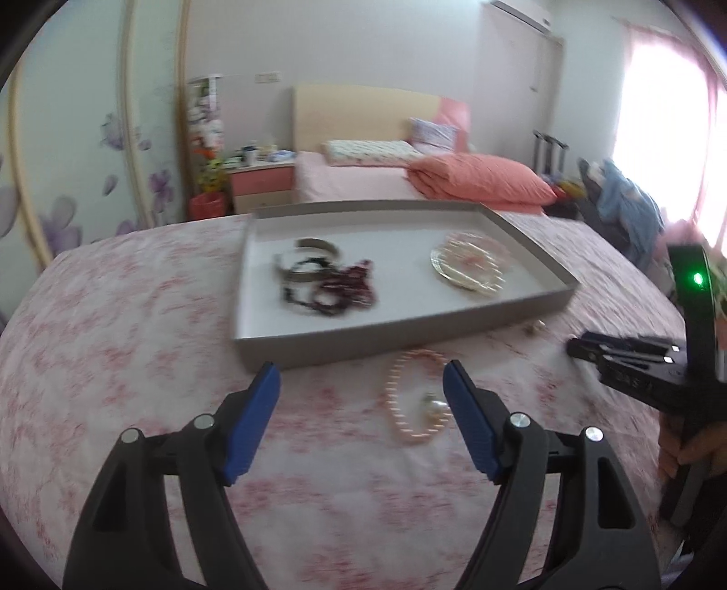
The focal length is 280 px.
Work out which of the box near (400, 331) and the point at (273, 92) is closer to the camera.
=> the box near (400, 331)
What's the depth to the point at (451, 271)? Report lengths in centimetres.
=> 26.5 centimetres
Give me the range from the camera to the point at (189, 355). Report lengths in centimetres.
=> 17.6 centimetres
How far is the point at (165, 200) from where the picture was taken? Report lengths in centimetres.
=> 138.0 centimetres
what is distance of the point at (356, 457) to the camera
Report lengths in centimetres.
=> 13.7 centimetres
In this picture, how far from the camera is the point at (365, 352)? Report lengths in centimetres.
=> 18.6 centimetres
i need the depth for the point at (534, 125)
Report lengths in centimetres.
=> 218.7 centimetres
